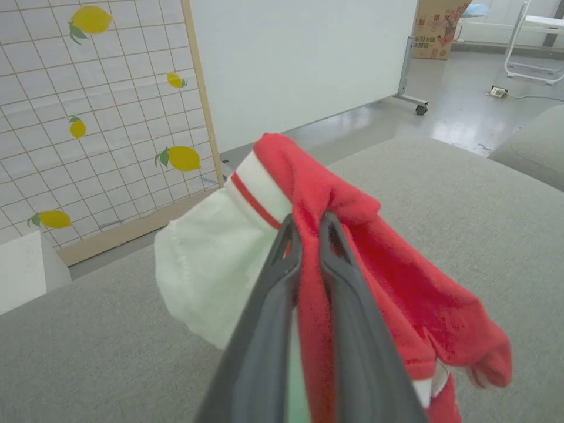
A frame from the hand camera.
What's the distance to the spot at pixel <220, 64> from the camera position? 94.6 cm
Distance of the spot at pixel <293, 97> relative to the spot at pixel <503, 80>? 189.6 cm
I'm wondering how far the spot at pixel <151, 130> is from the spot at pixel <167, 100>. 8.7 cm
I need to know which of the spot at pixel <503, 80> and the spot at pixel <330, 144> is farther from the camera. the spot at pixel <503, 80>
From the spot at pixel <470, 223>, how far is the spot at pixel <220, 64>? 89.6 cm
